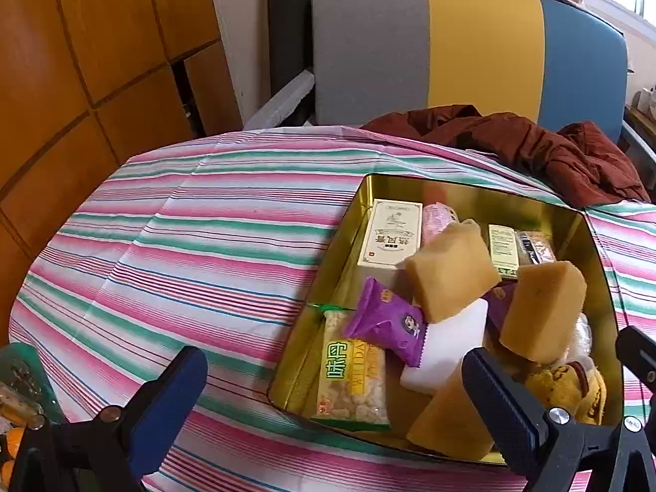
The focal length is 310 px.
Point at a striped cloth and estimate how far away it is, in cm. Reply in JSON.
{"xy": [200, 243], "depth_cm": 38.1}
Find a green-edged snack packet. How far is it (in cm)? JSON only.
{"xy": [350, 401], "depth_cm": 20.9}
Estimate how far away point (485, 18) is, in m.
0.62
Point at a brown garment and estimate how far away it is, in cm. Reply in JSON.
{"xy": [574, 160], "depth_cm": 35.2}
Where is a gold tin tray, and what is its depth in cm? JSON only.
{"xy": [295, 385], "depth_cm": 23.3}
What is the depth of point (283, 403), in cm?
21.5
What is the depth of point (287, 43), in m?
0.89
